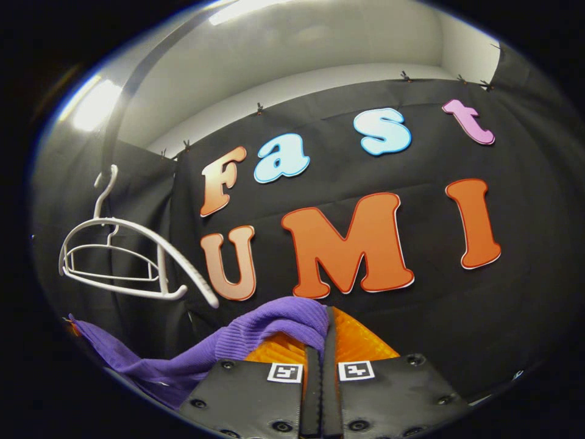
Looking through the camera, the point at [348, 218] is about 591 millimetres away.
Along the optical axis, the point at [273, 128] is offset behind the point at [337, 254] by 283 millimetres.
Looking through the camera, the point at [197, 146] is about 1192 millimetres away.
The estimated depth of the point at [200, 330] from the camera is 812 millimetres.
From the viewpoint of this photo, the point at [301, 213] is 676 millimetres away.
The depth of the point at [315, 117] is 767 millimetres.
